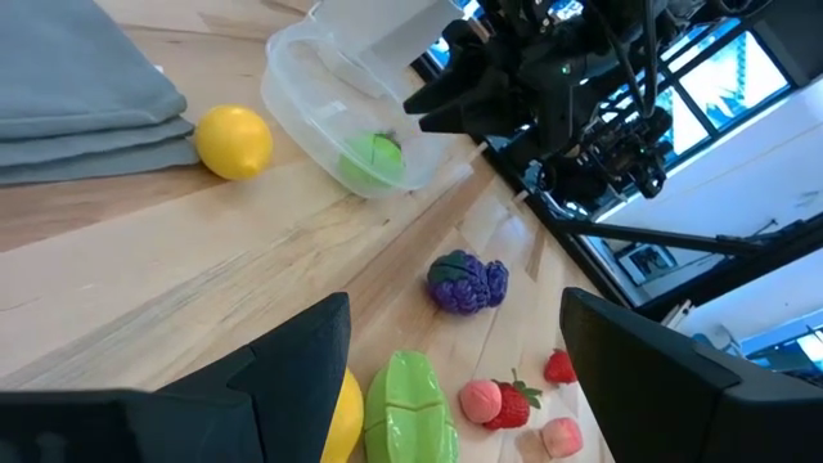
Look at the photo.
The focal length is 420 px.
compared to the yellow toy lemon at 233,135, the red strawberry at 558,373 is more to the right in this shot.
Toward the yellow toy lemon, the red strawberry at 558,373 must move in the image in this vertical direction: up.
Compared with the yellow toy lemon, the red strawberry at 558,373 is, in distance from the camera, farther.
